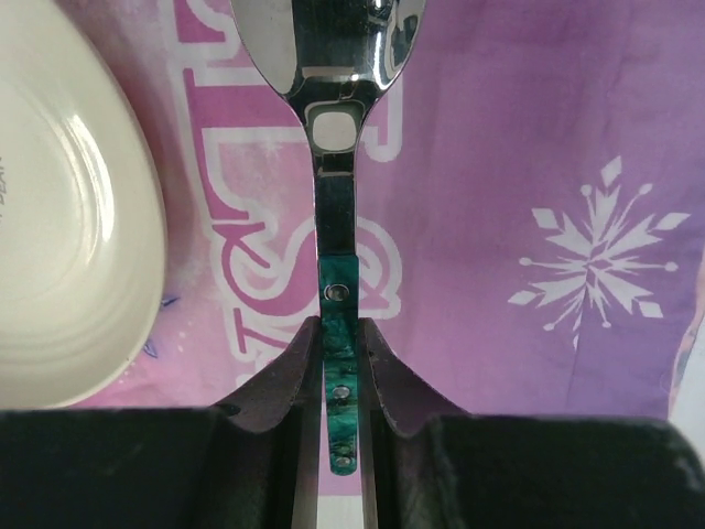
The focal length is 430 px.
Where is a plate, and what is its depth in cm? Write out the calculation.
Location: (82, 209)
Endpoints: (83, 35), (83, 397)
Size in pixels = 397 - 35 = 362 px
Physical size ≈ 14.0 cm
Distance = focal length × physical size / size in pixels = 430 × 14.0 / 362 = 16.6 cm
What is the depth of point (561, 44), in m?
0.137
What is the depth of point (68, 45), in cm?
14.0
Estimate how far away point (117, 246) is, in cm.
17.3
